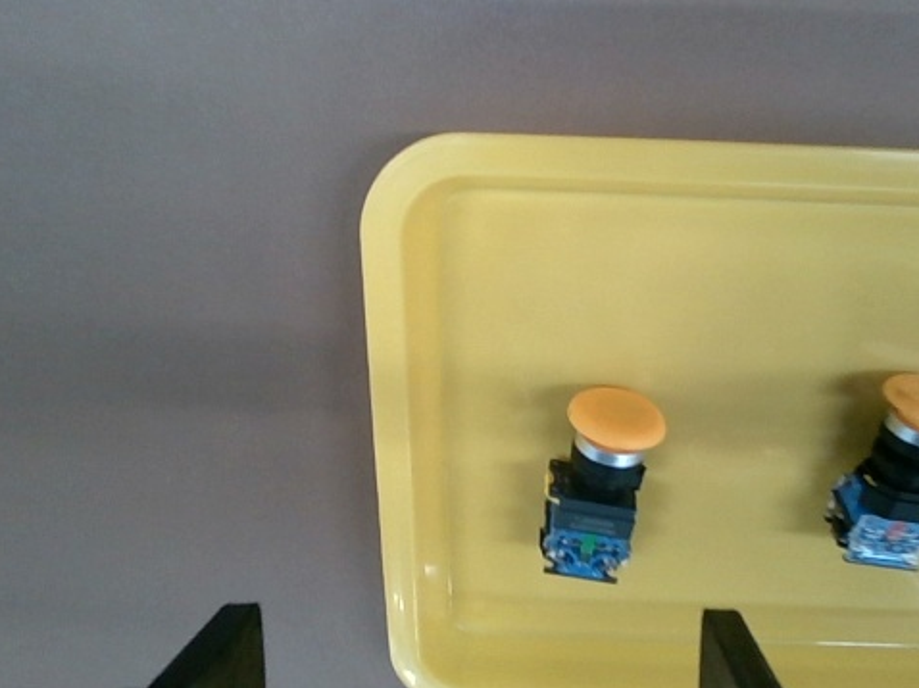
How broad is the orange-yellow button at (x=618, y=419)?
About 1.5 in.
